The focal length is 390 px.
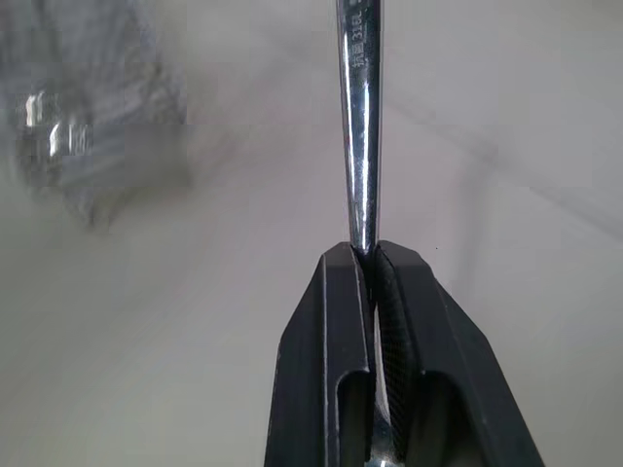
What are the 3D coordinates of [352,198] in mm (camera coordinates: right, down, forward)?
(11, -8, 93)

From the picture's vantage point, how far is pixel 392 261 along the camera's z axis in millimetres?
79

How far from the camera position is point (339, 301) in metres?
0.07

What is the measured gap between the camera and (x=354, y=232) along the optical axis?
93 millimetres

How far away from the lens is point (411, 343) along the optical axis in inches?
2.43

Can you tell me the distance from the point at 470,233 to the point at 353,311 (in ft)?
0.44

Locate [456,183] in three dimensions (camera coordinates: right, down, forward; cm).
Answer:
(7.4, -2.5, 19.1)

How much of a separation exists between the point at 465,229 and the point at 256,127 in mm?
115

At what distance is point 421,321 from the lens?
0.06m

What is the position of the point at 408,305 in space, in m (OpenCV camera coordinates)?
(0.018, 0.013, 0.067)

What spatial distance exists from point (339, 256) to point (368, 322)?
0.02m

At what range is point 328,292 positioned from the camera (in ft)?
0.23

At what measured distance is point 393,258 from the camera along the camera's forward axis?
81 millimetres

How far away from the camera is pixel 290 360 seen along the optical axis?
0.06 metres

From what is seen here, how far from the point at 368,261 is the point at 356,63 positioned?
4.6 centimetres

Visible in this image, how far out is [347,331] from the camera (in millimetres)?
63

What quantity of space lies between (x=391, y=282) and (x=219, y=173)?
0.14m
